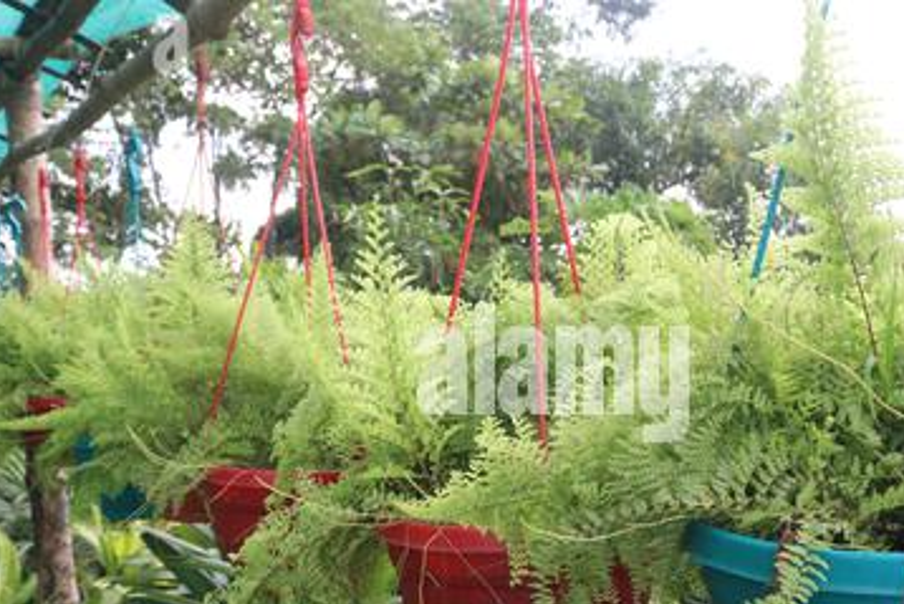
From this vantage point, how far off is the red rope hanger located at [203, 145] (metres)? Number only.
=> 2.7
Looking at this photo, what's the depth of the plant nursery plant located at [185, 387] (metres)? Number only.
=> 2.1
